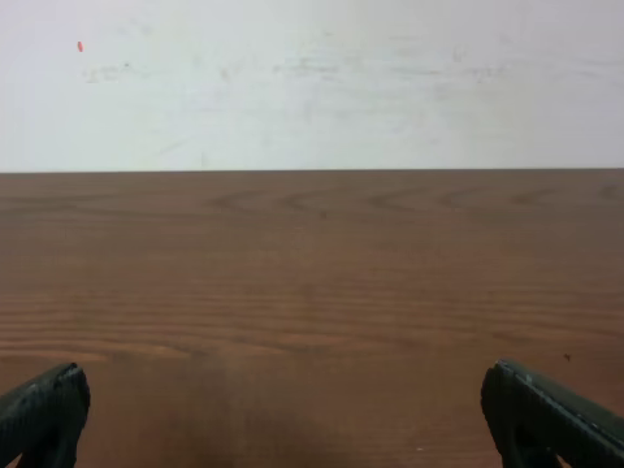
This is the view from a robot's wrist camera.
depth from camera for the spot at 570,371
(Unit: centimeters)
32.5 cm
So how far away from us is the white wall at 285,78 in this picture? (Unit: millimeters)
552 mm
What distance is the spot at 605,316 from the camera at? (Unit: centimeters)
38.0 cm
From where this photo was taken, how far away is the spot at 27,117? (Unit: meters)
0.535 m
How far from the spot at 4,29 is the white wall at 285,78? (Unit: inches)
13.6 in
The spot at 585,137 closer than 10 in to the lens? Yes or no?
no
